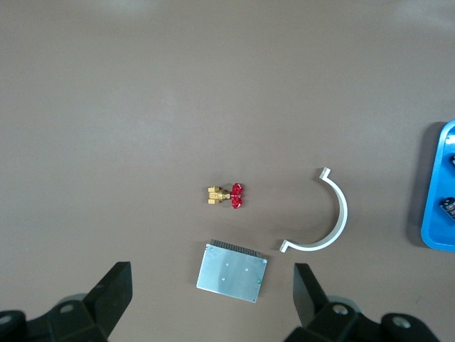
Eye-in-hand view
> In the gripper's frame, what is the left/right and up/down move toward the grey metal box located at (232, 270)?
right: 16 mm, then down: 171 mm
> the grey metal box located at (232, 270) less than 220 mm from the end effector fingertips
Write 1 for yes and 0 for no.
0
